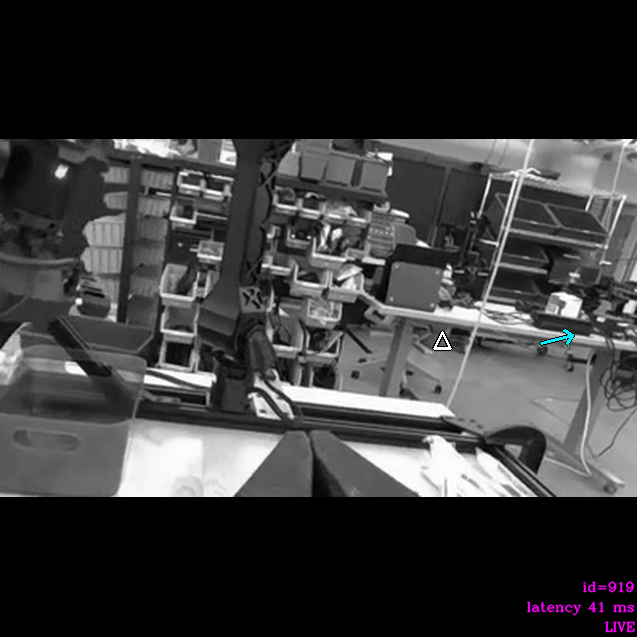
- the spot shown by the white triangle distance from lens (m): 4.4
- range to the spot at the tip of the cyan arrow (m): 2.5
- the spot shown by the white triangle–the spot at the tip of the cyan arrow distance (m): 2.0
